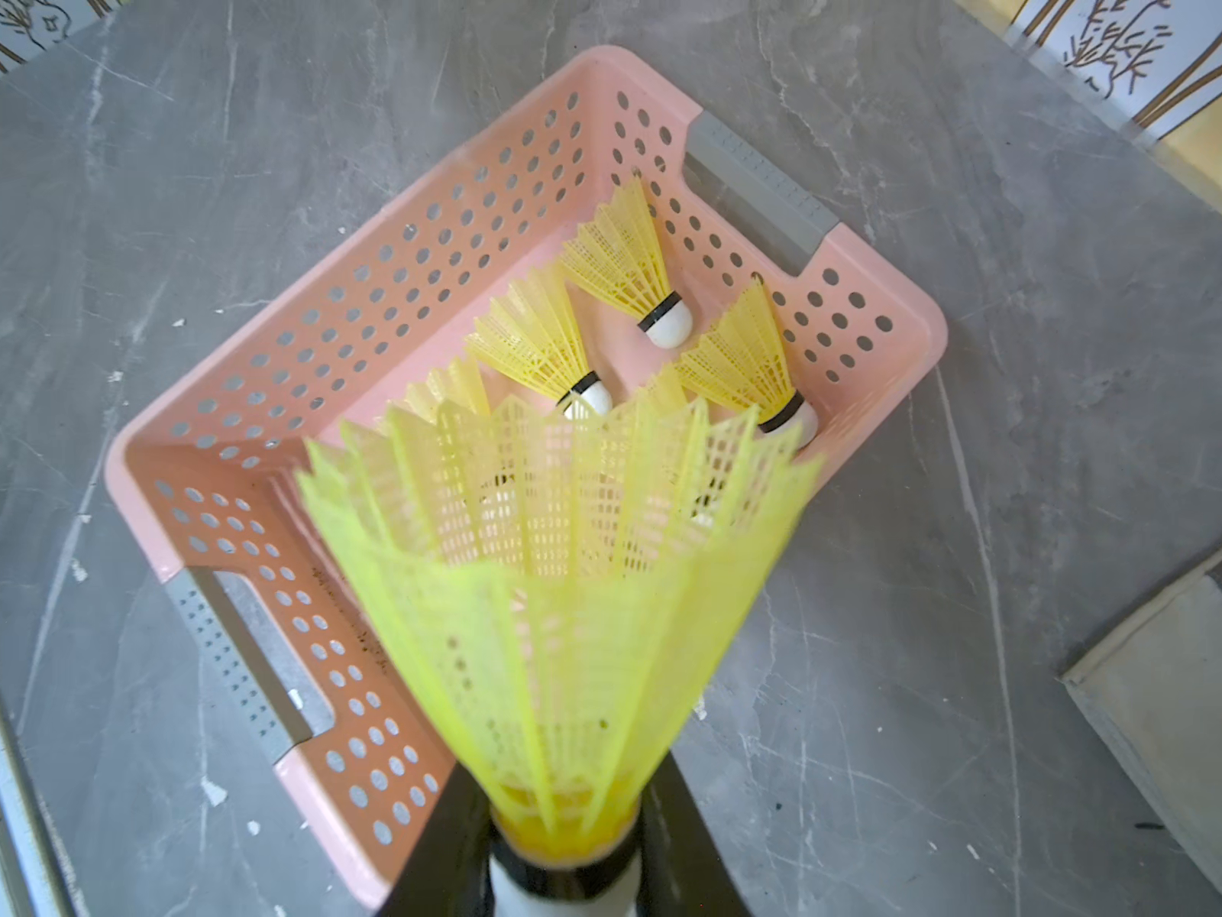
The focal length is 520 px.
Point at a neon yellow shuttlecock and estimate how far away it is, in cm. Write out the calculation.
Pixel: (613, 253)
Edges: (584, 289), (663, 259)
Span in pixels = sqrt((663 - 584)^2 + (289 - 259)^2) = 85 px
True span: about 4.3 cm
Distance = focal length * true span / span in pixels = 520 * 4.3 / 85 = 26.3 cm
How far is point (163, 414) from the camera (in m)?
0.223
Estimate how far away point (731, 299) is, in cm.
27.9
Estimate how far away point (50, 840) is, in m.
0.262
